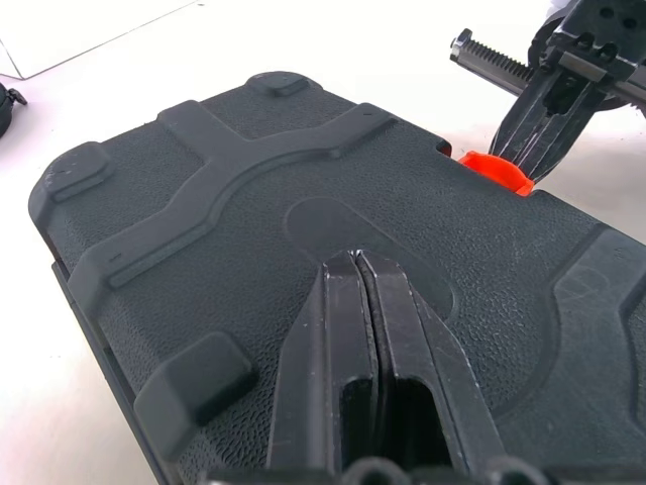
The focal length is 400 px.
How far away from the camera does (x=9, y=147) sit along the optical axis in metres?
0.259

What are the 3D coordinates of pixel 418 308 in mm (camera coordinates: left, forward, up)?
(-17, 70, -11)

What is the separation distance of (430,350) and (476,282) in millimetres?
59

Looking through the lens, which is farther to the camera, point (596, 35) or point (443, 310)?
point (596, 35)

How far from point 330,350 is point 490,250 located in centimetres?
8.0

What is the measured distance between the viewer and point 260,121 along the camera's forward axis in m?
0.170

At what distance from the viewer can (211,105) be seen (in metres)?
0.181

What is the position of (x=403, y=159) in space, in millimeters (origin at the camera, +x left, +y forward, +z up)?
(-30, 151, 33)

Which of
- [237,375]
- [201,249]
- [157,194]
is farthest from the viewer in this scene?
[157,194]

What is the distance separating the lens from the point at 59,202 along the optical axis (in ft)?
0.475

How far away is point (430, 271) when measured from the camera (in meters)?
0.116

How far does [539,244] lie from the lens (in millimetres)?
124

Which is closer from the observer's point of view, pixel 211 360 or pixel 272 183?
pixel 211 360

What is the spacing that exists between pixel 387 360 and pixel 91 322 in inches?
3.76

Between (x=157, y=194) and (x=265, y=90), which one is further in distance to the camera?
(x=265, y=90)

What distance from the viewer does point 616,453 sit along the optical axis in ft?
0.282

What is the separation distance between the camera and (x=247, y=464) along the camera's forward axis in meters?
0.084

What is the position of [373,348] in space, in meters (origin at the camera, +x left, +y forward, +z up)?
(-0.008, 0.063, -0.016)

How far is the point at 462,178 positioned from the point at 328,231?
5.5 cm

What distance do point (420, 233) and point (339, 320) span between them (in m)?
0.068

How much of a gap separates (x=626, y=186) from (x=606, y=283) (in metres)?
0.128

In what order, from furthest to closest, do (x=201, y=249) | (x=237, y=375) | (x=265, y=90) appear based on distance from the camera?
(x=265, y=90) > (x=201, y=249) > (x=237, y=375)

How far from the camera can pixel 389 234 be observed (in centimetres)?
12.6
